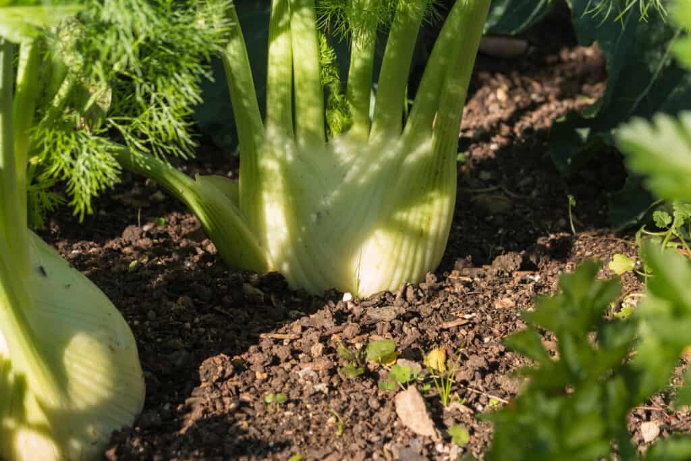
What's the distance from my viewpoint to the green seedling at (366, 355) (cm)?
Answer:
59.7
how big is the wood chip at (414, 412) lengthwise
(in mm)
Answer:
28
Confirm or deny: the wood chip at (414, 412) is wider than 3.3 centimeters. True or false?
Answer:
false
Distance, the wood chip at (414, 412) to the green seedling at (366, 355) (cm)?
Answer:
5.1
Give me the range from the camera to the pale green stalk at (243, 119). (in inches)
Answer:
25.7
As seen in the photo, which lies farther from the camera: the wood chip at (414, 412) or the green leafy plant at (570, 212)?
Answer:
green leafy plant
